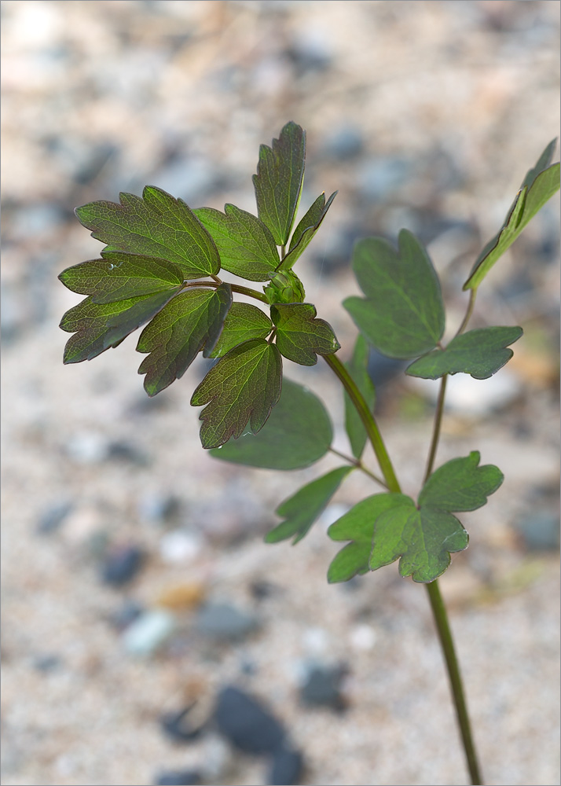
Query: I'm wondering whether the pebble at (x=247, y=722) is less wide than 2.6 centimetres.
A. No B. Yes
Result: B. Yes
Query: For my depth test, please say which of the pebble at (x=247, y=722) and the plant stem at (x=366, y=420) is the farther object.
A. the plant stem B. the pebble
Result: B. the pebble
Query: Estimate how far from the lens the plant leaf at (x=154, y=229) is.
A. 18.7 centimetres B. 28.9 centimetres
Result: A. 18.7 centimetres
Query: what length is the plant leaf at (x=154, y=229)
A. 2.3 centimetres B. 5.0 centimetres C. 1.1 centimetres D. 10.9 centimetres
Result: A. 2.3 centimetres
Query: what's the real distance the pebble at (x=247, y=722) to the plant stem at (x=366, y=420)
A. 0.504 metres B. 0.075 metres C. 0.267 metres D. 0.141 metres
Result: D. 0.141 metres
